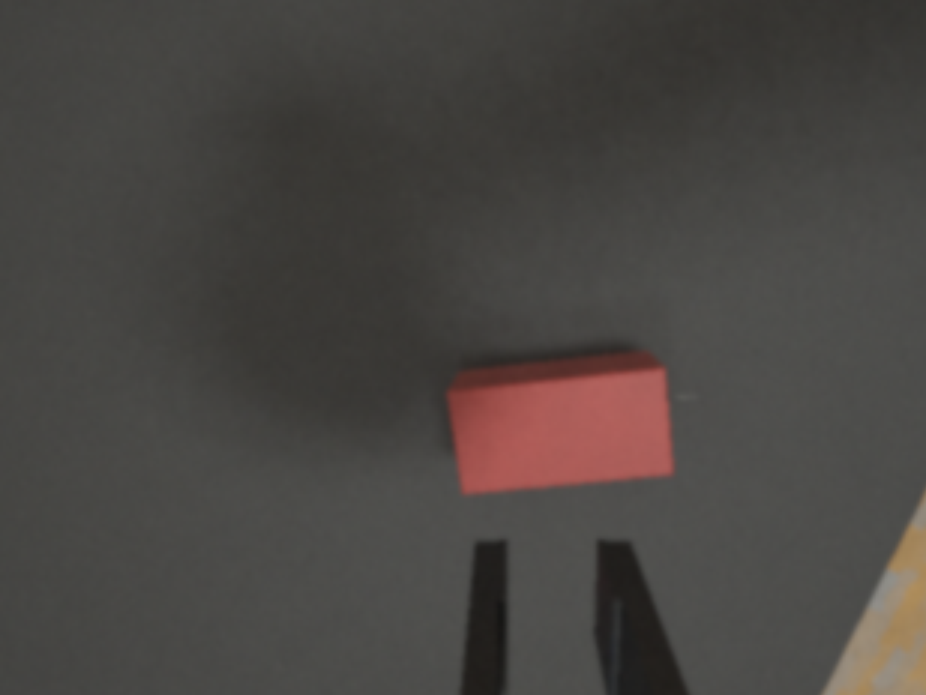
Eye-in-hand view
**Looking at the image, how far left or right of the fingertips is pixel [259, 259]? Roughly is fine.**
left by 4 in

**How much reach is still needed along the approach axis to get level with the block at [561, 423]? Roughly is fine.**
roughly 5 in

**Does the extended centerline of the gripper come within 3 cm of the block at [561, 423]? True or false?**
true

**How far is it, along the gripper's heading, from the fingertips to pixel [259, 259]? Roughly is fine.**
roughly 6 in

